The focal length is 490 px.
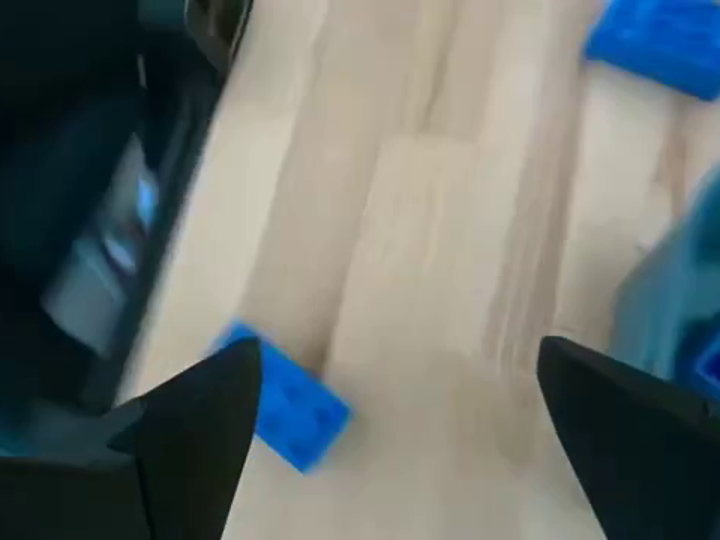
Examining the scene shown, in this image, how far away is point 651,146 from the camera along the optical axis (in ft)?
0.73

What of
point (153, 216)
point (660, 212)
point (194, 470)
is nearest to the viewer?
point (194, 470)

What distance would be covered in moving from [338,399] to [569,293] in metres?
0.11

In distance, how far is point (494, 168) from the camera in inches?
8.95

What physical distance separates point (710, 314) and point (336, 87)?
0.20 meters

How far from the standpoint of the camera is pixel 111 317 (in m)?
0.23

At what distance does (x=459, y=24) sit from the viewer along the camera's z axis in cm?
24.9

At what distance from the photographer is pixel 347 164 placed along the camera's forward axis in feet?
0.78

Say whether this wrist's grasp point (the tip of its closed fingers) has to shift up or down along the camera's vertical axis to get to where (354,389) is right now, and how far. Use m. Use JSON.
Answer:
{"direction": "down", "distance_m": 0.033}

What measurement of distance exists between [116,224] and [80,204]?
0.03m

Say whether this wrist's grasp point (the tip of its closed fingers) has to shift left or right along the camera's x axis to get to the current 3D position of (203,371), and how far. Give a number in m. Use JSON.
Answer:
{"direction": "left", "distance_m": 0.036}

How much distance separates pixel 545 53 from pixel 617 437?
0.707 feet

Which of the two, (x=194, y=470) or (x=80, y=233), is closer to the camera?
(x=194, y=470)

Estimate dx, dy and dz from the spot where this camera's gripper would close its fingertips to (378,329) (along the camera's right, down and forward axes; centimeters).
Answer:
(-0.1, 0.8, 10.6)

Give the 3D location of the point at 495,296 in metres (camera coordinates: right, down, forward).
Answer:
(0.059, 0.012, 0.213)

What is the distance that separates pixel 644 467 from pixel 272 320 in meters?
0.17

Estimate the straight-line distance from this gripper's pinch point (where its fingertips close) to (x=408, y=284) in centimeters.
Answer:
11.1

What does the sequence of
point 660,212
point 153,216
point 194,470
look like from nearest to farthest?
point 194,470 < point 660,212 < point 153,216

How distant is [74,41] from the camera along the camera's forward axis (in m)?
0.24

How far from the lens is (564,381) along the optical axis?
94mm

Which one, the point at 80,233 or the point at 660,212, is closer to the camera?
the point at 660,212

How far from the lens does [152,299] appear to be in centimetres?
23.0

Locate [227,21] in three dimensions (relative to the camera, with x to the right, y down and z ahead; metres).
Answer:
(-0.071, -0.133, 0.256)

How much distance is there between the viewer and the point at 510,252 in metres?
0.22

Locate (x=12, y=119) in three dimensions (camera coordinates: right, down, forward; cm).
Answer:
(-18.9, -8.2, 25.8)

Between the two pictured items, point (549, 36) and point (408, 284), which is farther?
point (549, 36)
